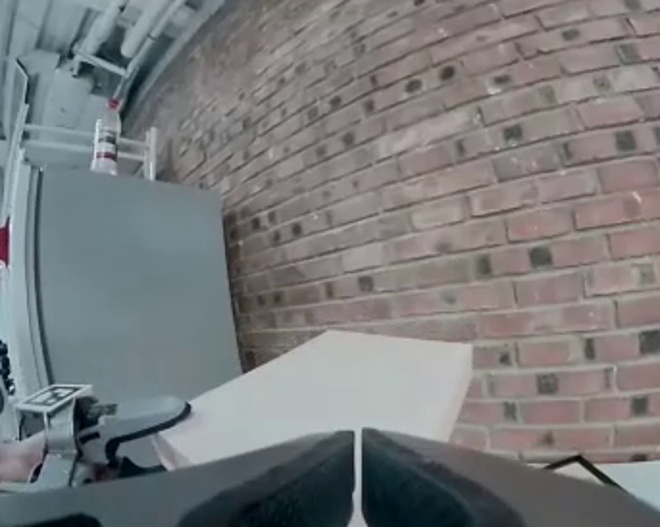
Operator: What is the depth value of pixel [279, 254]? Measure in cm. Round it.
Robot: About 83 centimetres.
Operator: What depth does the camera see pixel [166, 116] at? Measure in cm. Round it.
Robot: About 136 centimetres.
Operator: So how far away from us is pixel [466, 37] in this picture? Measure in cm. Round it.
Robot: About 51 centimetres.
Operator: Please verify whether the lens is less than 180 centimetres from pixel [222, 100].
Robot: Yes.
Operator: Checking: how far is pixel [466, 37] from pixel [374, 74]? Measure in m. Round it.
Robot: About 0.23 metres.
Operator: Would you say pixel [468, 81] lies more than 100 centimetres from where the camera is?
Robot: No.
